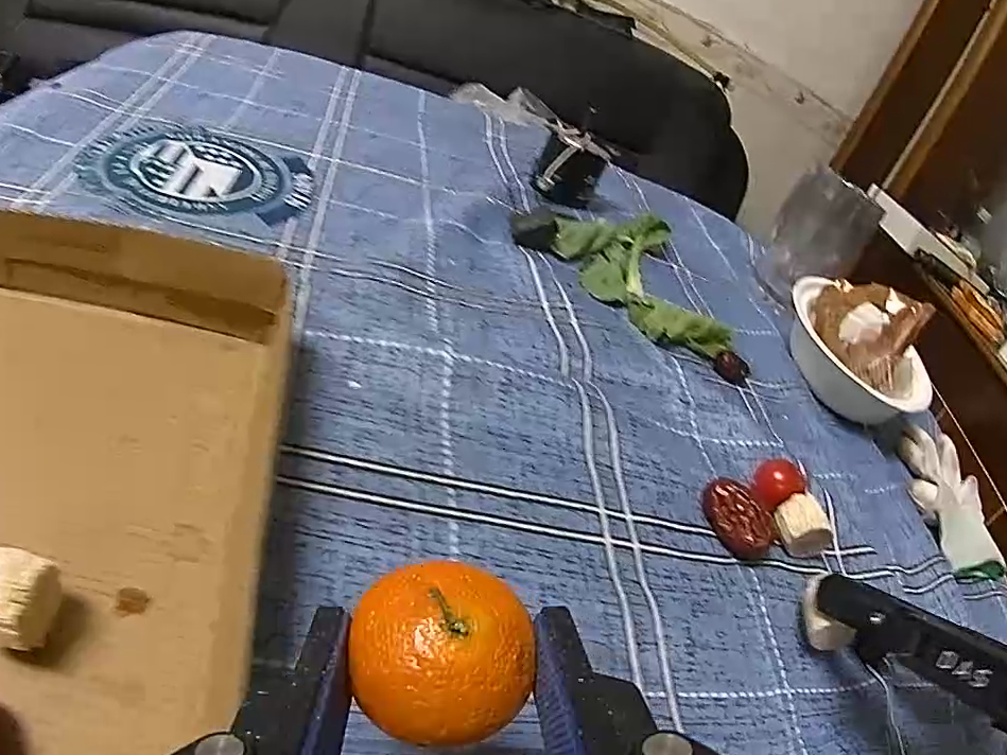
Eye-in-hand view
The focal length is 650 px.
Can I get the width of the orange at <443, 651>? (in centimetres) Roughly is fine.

3

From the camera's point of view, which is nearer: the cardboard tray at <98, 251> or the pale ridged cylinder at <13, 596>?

pale ridged cylinder

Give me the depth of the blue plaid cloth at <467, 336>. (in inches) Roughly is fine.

13

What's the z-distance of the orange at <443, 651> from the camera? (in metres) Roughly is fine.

0.10

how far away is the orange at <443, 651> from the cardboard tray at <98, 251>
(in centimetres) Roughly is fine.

23

